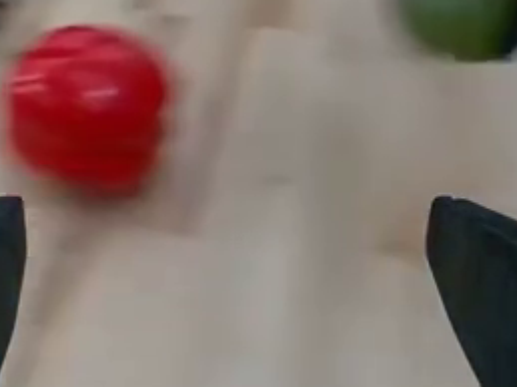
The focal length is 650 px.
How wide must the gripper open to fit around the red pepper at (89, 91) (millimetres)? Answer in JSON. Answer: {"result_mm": 76}
